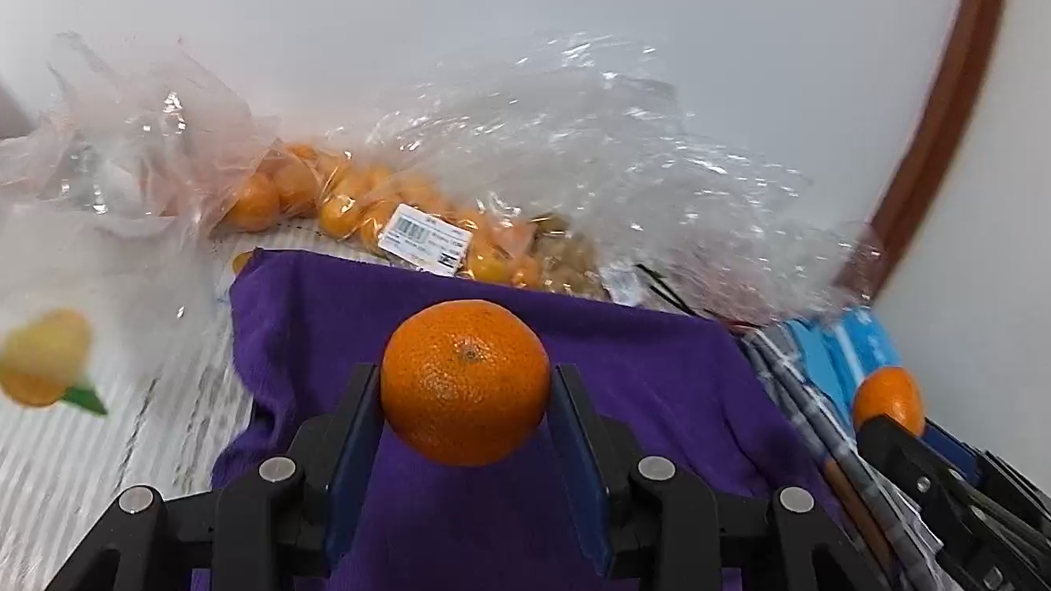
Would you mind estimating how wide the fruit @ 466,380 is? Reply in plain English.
The width across the fruit @ 466,380 works out to 39 mm.

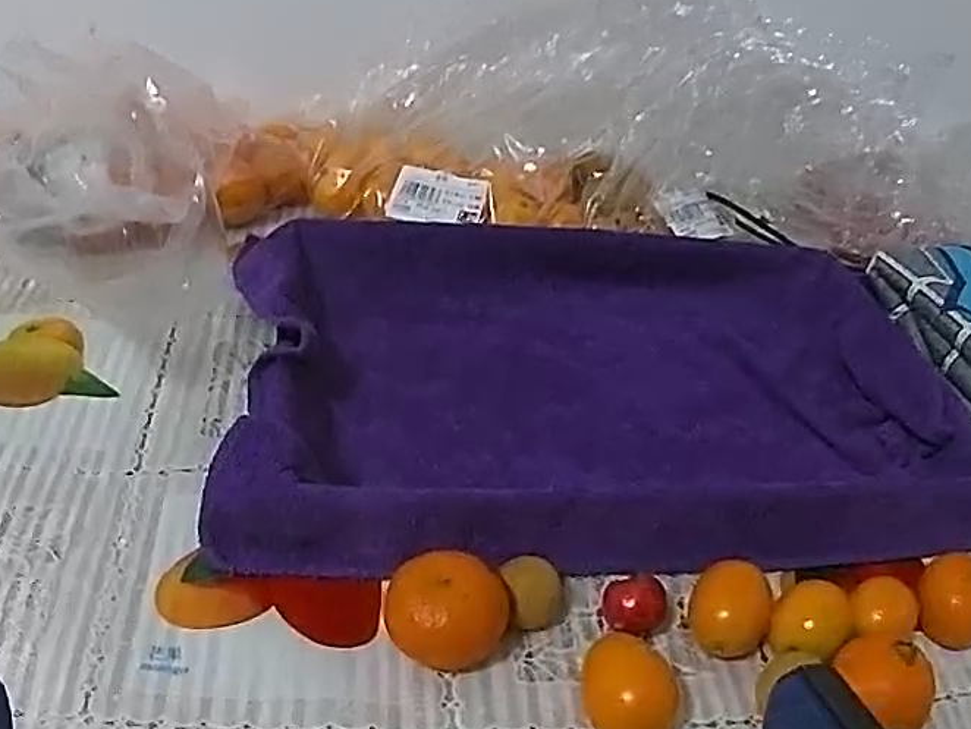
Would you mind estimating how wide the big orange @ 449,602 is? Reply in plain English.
The width across the big orange @ 449,602 works out to 43 mm.

